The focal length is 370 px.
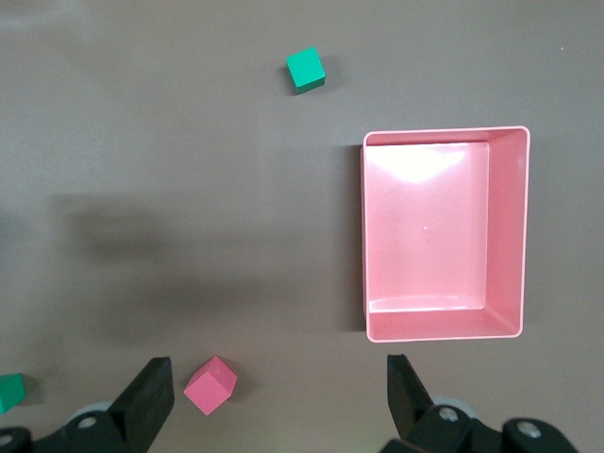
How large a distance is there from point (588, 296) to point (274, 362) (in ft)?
1.92

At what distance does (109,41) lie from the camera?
618 millimetres

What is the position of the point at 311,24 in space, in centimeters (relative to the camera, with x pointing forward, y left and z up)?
(60.6, -1.3, 34.1)

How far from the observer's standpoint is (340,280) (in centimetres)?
66.2

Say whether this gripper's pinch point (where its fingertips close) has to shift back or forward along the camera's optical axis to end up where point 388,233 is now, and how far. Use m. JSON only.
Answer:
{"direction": "forward", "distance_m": 0.483}

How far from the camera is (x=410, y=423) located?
11.6cm

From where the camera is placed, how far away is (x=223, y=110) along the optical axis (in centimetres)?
62.8

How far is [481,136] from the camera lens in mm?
582

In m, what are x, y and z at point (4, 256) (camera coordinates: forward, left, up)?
(0.670, 0.556, -0.052)

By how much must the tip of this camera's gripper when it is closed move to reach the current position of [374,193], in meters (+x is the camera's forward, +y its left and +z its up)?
(0.475, -0.133, 0.119)

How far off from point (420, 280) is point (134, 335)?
0.54 metres

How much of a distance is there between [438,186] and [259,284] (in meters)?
0.36

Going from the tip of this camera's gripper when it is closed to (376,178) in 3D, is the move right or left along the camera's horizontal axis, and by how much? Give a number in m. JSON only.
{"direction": "right", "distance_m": 0.135}

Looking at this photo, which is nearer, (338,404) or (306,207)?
(306,207)

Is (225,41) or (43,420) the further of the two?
(43,420)

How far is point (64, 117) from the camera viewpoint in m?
0.64

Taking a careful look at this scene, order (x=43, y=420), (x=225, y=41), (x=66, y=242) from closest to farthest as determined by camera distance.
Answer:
(x=225, y=41) < (x=66, y=242) < (x=43, y=420)

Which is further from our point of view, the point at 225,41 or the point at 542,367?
the point at 542,367

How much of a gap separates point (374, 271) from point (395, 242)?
2.56 inches

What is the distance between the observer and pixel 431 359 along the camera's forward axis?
67.6cm

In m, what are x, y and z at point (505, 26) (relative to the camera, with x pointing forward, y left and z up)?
(0.599, -0.333, 0.333)

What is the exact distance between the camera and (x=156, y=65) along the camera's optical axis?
621mm

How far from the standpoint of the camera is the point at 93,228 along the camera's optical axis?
0.66 m

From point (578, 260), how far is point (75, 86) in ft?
3.07

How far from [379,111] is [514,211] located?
0.27 m

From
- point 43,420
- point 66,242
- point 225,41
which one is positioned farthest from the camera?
point 43,420

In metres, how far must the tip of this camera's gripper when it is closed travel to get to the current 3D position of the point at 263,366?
0.56
